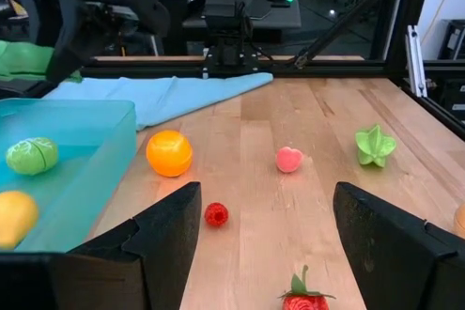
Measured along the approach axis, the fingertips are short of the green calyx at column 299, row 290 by 3 inches.
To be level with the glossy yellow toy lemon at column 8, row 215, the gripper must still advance 5 inches.
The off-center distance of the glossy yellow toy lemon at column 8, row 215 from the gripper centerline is 8 inches to the left.
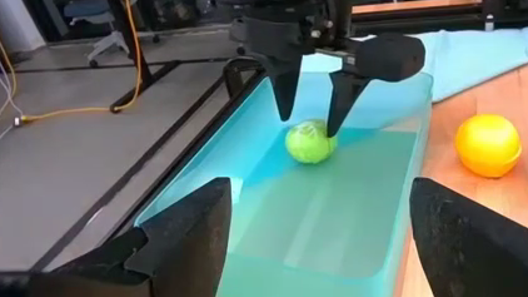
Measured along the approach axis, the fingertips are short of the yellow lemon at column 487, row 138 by 9 inches.
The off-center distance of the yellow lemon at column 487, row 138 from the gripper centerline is 6 inches to the right.
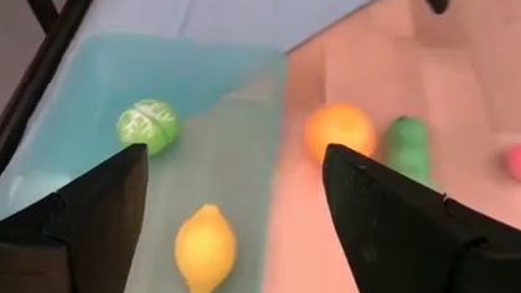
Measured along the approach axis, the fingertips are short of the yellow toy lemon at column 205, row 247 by 5 inches.
